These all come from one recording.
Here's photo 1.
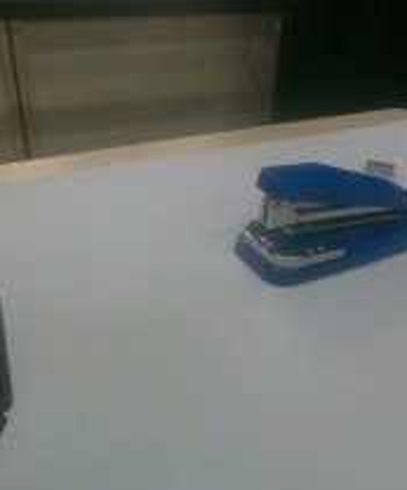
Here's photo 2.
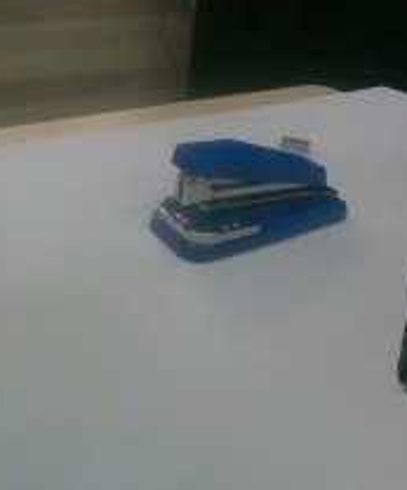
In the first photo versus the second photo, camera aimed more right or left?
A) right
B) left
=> B
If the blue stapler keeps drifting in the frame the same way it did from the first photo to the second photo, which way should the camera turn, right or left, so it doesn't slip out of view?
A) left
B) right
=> A
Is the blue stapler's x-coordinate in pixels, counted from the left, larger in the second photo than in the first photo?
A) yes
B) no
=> B
